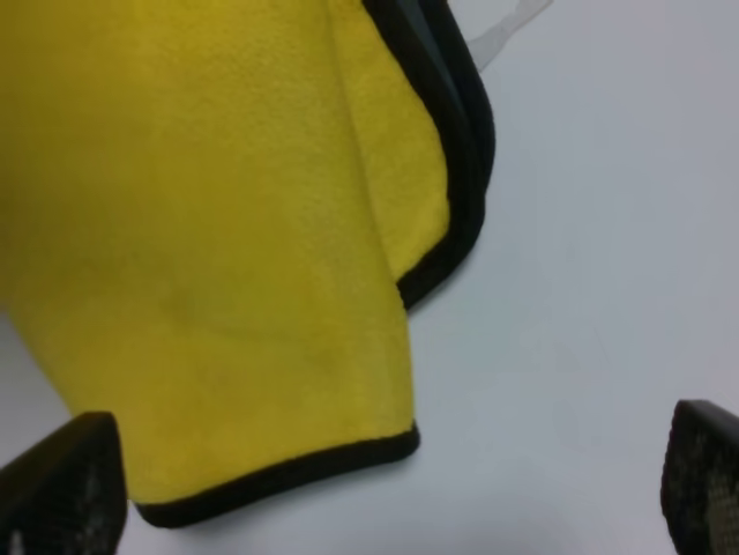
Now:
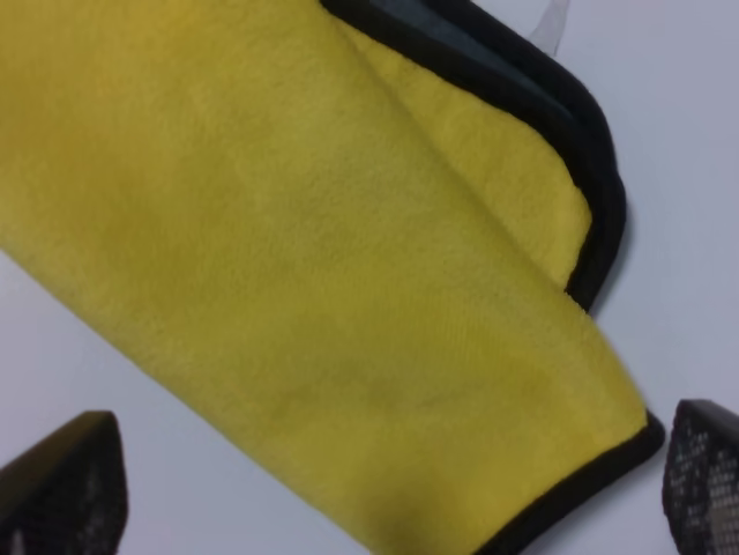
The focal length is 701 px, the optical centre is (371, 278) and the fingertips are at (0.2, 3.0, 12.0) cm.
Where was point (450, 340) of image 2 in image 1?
[276, 282]
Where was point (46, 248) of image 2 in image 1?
out of view
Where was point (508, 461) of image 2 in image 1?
[276, 416]
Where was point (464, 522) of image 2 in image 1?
[208, 457]
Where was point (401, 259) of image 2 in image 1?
[265, 183]
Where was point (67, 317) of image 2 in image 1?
out of view
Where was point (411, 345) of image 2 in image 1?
[238, 270]
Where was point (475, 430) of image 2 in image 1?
[259, 375]
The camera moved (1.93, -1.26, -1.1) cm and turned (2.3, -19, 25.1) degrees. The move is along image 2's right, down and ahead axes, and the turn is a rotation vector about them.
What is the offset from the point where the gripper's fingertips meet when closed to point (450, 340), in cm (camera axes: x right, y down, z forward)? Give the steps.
Same point in image 1: (276, 282)
Lens distortion: small
Without the rotation = (276, 282) rotated by (-2.3, 19, -25.1) degrees = (521, 299)
Parallax in x = 521 − 450 = 71 px
Pixels from centre = 521 − 371 = 150 px
Depth = (focal length × move right − pixels from centre × move ahead) ÷ parallax = (701 × 1.93 − 150 × (-1.1)) ÷ 71 = (1352.93 − (-165)) ÷ 71 = 1517.93 ÷ 71 = 21.4 cm
Right of the camera = (x − centre x) × depth ÷ focal length = (450 − 371) × 21.4 ÷ 701 = 2.4 cm
Down from the camera = (y − centre y) × depth ÷ focal length = (340 − 278) × 21.4 ÷ 701 = 1.9 cm
Offset = (right, down, depth) − fingertips = (2.4, 1.9, 21.4) − (0.2, 3.0, 12.0) = (2.2, -1.1, 9.4) cm
Is that point where the fingertips would close? no
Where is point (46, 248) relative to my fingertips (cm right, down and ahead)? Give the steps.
Same point in image 1: out of view, so can't triangulate
Depth by eye ≈ 21.1 cm
Right of the camera = (x − centre x) × depth ÷ focal length = (46 − 371) × 21.1 ÷ 701 = -9.8 cm
Down from the camera = (y − centre y) × depth ÷ focal length = (248 − 278) × 21.1 ÷ 701 = -0.9 cm
Offset = (right, down, depth) − fingertips = (-9.8, -0.9, 21.1) − (0.2, 3.0, 12.0) = (-10.0, -3.9, 9.1) cm
Is that point where the fingertips would close? no
